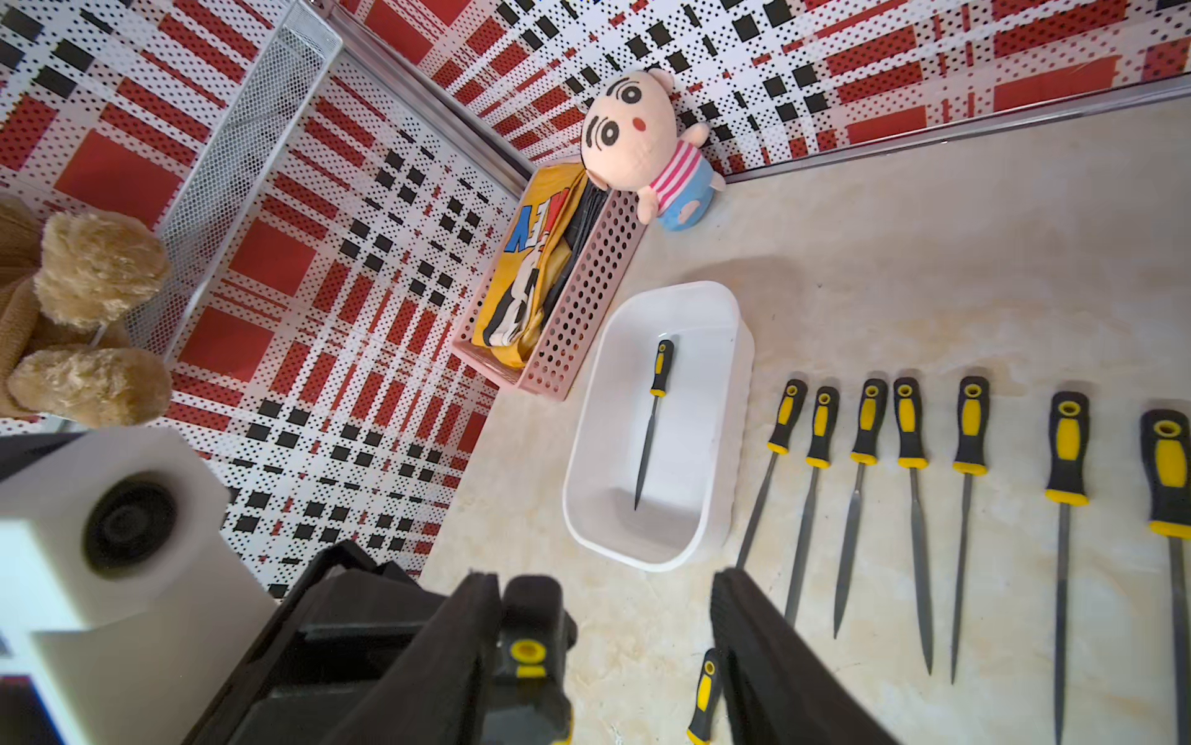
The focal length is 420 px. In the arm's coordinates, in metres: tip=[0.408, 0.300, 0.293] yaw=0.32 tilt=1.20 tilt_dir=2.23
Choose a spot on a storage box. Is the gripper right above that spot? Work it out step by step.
Storage box: at (690, 400)
Spot straight below the gripper: (879, 654)
Error right in the picture ≈ -0.104 m
Error up in the picture ≈ 0.214 m
Picture right, in the arm's axes = (cos(yaw), sin(yaw)) = (cos(0.32), sin(0.32)) = (0.949, 0.315)
Picture up, in the arm's axes = (-sin(yaw), cos(yaw)) = (-0.315, 0.949)
Move = error right × picture right + error up × picture up = -0.104 × (0.949, 0.315) + 0.214 × (-0.315, 0.949) = (-0.166, 0.170) m
New position = tip + move = (0.408, 0.300) + (-0.166, 0.170) = (0.242, 0.470) m
Length of the move = √((-0.166)² + 0.170²) = 0.238 m
Lined up (within 0.02 m)? 0.238 ≥ 0.02, so no
